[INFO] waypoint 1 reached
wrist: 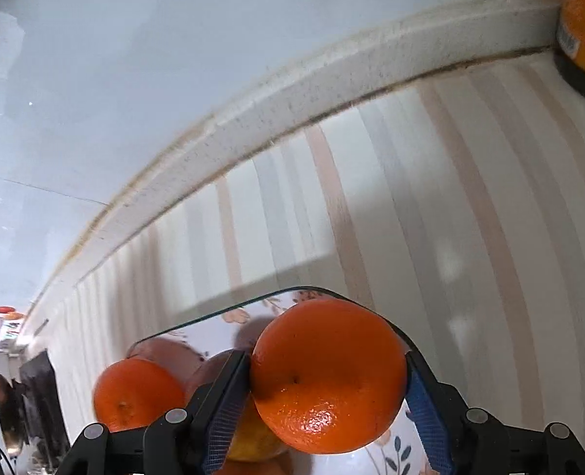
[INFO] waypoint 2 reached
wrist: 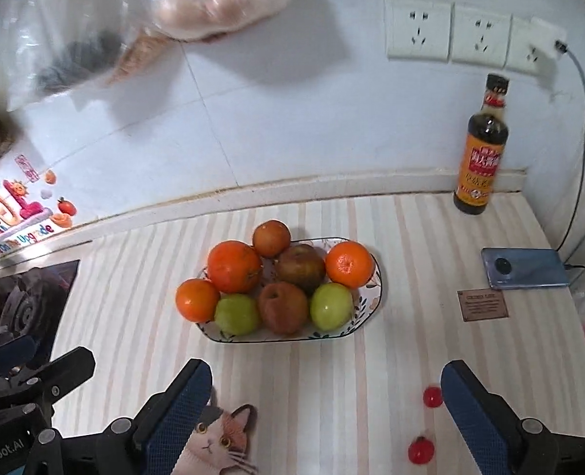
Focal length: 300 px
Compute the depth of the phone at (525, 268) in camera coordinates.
I'd say 36.4 centimetres.
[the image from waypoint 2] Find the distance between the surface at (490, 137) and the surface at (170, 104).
It comes to 47.0 centimetres.
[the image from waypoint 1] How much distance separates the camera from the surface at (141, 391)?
I'd say 15.9 centimetres.
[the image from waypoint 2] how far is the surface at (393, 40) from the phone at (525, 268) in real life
Roughly 38.6 centimetres.
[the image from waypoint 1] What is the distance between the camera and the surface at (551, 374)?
I'd say 10.1 centimetres.
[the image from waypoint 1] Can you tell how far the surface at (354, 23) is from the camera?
About 14.3 centimetres from the camera.
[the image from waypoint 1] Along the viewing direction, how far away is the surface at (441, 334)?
Roughly 13.8 centimetres.
